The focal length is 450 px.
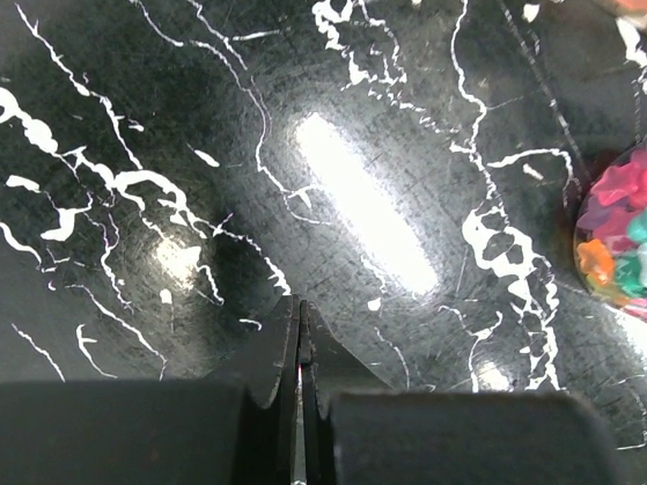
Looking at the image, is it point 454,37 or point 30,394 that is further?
point 454,37

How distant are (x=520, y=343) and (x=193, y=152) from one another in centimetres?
17.6

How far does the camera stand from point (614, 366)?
0.778 ft

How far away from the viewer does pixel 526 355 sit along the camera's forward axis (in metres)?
0.225

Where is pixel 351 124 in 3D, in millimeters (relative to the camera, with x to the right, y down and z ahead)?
(11, -48, 184)

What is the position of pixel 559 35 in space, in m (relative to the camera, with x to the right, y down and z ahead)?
(0.098, -0.086, 0.191)

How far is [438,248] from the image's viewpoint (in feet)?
0.666

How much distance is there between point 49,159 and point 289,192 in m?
0.092

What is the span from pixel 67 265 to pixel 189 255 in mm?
48

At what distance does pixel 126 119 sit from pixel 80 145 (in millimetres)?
20

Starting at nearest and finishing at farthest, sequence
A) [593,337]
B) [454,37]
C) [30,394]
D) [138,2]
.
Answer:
[30,394], [138,2], [454,37], [593,337]

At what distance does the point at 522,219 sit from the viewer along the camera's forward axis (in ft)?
0.681

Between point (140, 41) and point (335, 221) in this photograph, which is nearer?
point (140, 41)

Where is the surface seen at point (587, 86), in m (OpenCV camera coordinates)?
(0.114, -0.067, 0.199)

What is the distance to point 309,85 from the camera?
0.581 feet

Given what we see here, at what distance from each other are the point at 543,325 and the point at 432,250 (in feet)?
0.240

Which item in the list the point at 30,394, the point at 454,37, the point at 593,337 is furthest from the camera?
the point at 593,337

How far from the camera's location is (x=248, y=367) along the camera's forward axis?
85mm

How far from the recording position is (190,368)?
0.194m

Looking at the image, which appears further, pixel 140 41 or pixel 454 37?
pixel 454 37

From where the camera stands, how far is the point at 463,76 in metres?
0.188

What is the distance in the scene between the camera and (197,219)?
18.0cm

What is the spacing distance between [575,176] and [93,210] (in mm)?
208
